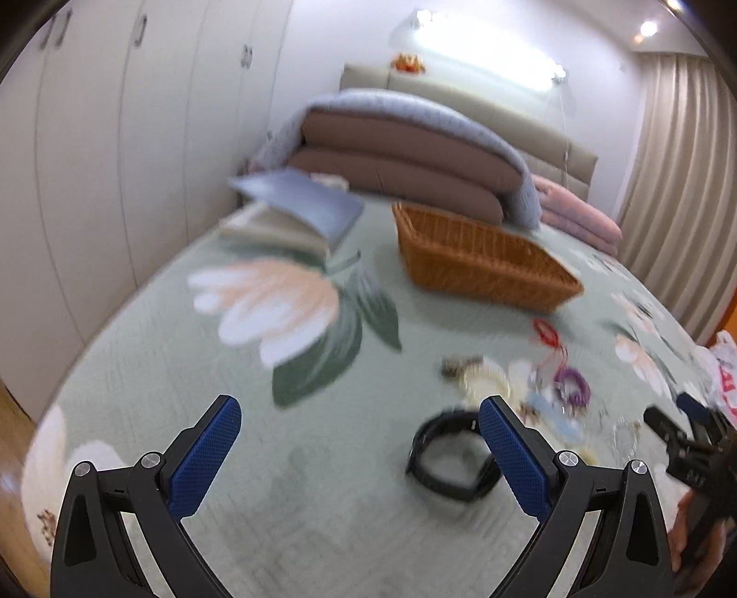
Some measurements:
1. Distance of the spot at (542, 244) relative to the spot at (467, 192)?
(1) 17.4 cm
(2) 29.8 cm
2
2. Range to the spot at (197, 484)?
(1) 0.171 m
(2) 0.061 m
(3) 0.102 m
2
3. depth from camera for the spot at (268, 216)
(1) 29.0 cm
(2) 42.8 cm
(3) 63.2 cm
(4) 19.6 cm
2
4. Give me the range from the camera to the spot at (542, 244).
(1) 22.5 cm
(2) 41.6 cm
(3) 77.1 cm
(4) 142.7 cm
3
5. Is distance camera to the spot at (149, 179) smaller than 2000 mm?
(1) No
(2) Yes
2
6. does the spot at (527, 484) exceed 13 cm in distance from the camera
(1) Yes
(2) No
2
